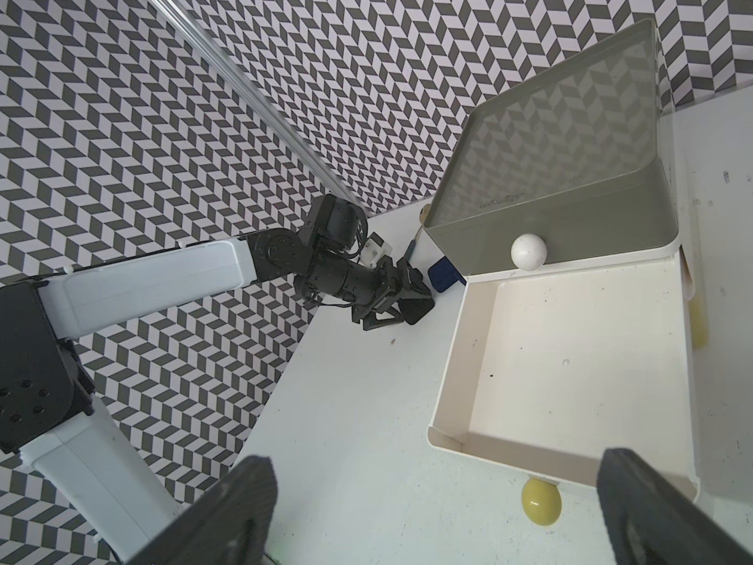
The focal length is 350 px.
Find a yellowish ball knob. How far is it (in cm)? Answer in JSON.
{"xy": [533, 492], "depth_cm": 25.6}
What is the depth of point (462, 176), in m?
0.346
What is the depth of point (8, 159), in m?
0.546
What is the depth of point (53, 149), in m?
0.583
